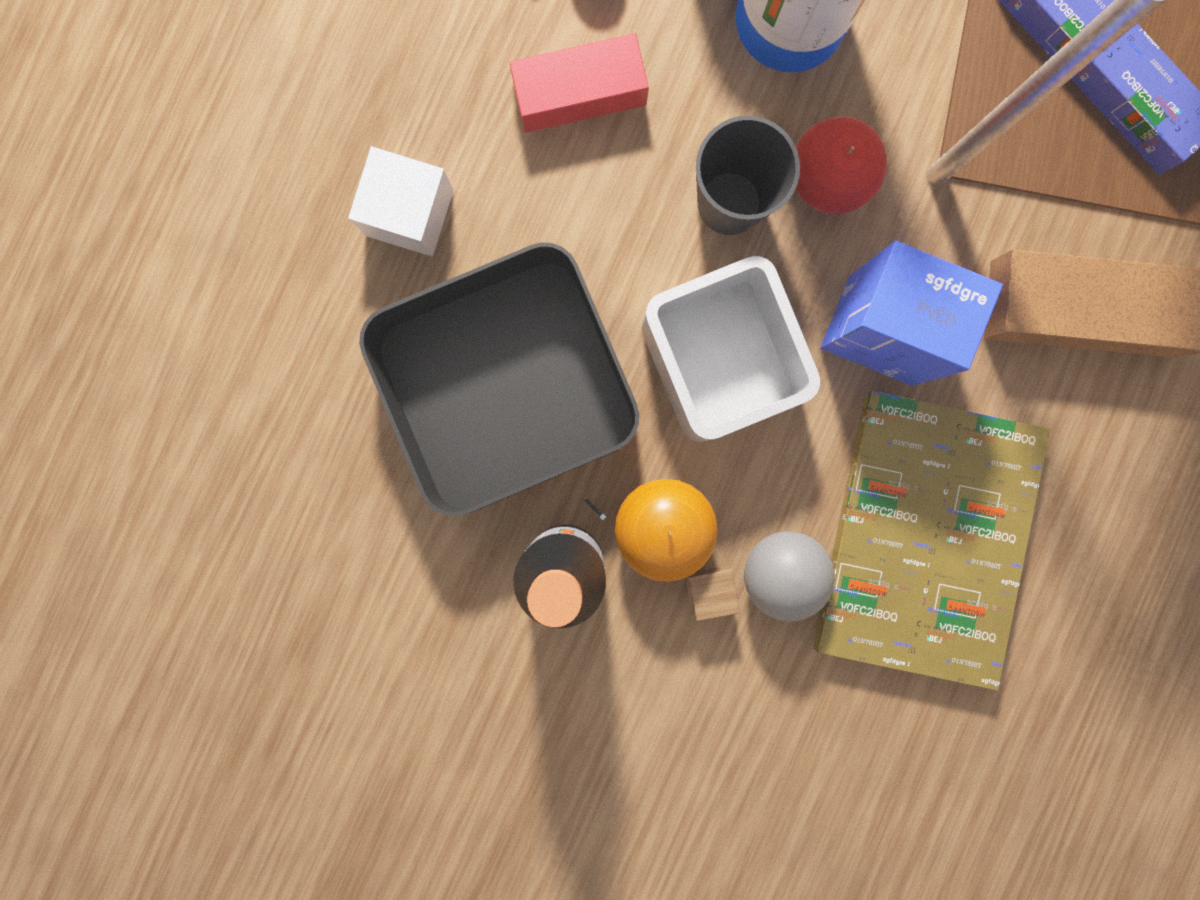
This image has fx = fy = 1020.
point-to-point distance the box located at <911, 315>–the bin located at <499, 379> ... 31.1 centimetres.
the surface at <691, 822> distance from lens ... 79.2 centimetres.
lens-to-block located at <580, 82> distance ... 76.6 centimetres.
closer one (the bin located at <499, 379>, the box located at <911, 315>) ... The box.
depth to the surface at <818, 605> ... 74.3 centimetres.
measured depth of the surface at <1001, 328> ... 76.7 centimetres.
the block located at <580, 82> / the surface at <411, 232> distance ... 17.1 centimetres.
